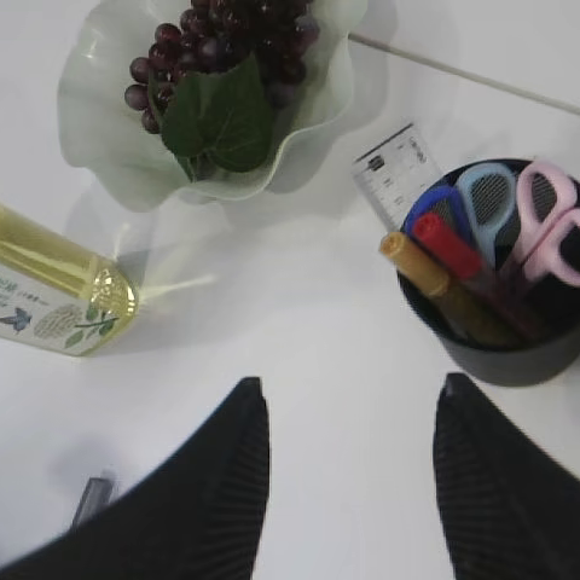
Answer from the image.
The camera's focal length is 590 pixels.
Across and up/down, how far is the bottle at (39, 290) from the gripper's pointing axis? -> 0.16m left, then 0.07m down
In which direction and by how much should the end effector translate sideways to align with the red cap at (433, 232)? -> 0.03m right
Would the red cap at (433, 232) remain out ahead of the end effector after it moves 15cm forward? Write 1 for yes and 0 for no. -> 0
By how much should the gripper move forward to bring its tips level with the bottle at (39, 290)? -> 0.19m
